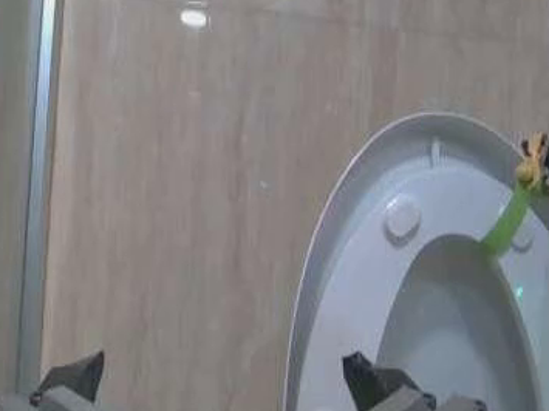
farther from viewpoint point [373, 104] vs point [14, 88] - Point [373, 104]
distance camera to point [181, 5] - 946 millimetres
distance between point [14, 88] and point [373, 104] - 667 millimetres
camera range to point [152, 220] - 925 millimetres
